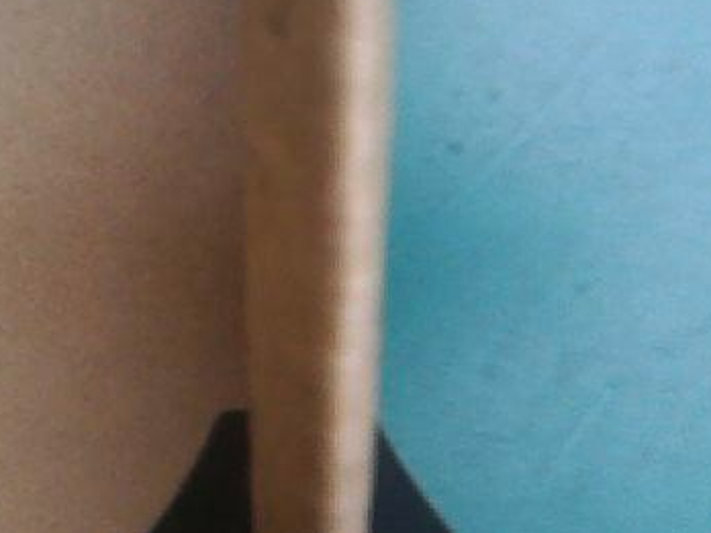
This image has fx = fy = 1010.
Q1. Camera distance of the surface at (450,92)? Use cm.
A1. 15.8

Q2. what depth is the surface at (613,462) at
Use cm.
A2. 17.7

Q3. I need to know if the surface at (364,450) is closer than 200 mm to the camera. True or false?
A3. true

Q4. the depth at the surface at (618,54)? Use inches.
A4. 6.2

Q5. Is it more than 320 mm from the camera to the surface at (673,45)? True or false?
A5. false

